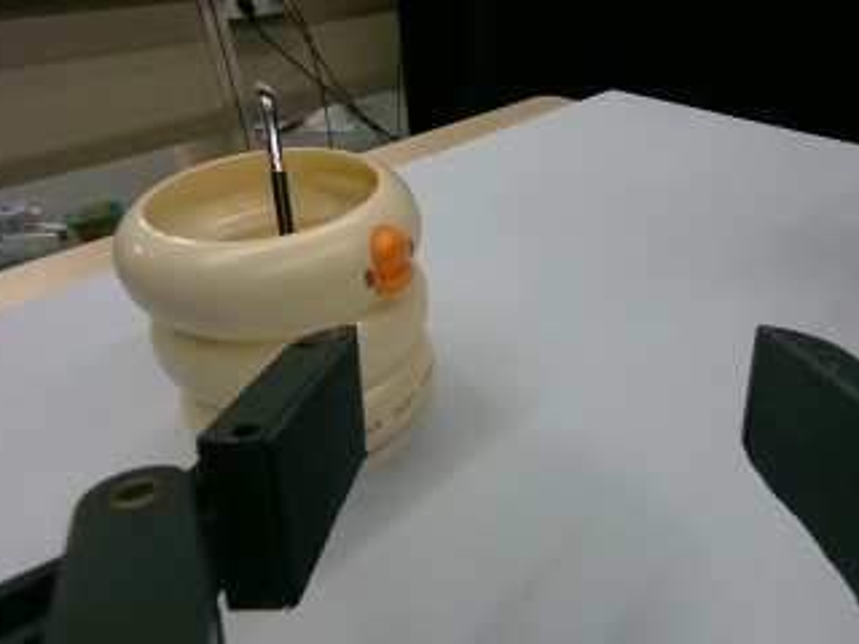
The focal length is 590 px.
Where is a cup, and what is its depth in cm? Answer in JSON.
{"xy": [280, 291], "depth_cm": 17.3}
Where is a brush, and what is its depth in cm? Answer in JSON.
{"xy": [275, 156], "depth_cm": 22.5}
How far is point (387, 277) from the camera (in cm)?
18.8
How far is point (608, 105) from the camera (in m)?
0.615
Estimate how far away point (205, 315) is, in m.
0.176
